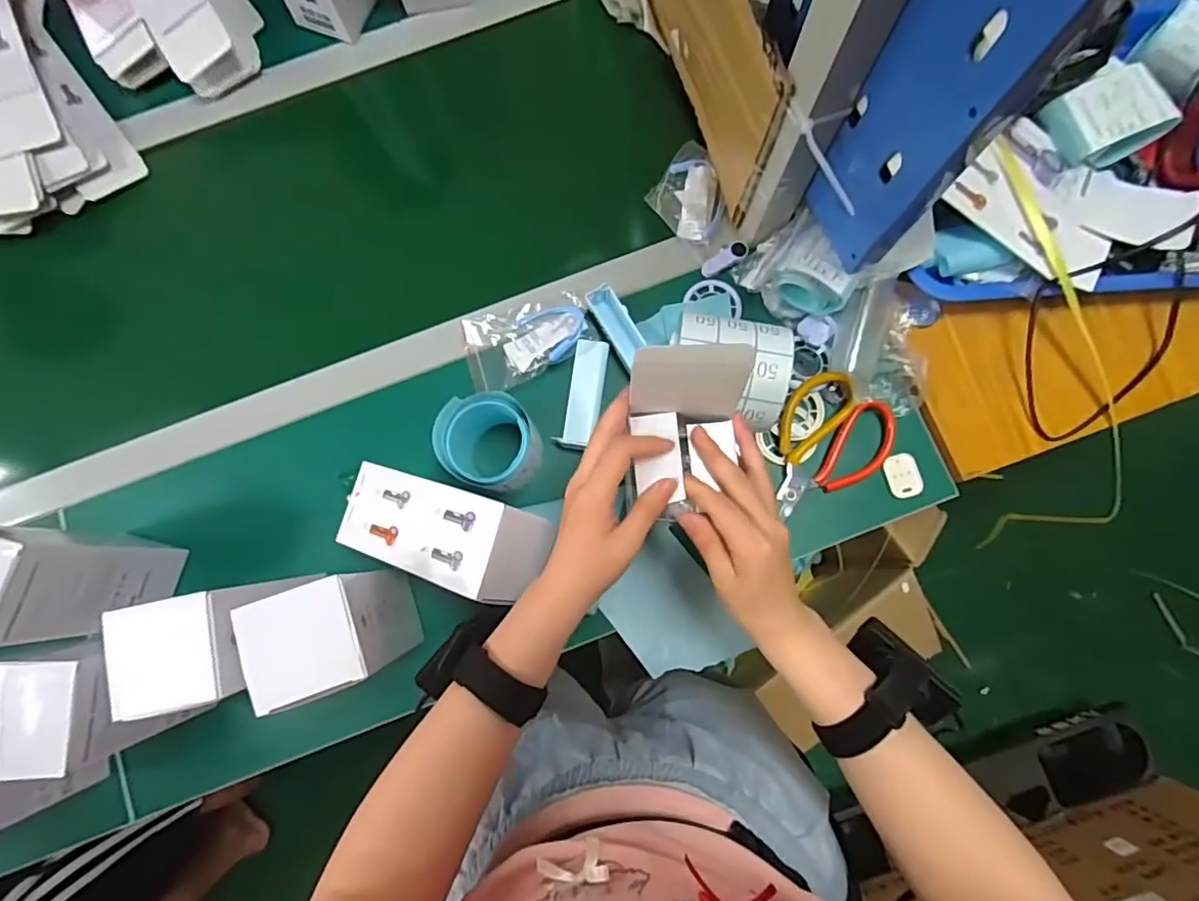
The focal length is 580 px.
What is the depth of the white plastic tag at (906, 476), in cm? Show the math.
Edge pixels: (895, 454), (911, 498)
True size ≈ 4.4 cm
Size in the image = √((911 − 895)² + (498 − 454)²) = 47 px
Depth = focal length × true size ÷ size in the image = 580 × 4.4 ÷ 47 = 54.3 cm
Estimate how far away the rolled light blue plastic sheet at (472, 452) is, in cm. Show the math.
Edge pixels: (431, 442), (542, 442)
True size ≈ 9.8 cm
Size in the image = 542 − 431 = 111 px
Depth = focal length × true size ÷ size in the image = 580 × 9.8 ÷ 111 = 51.2 cm
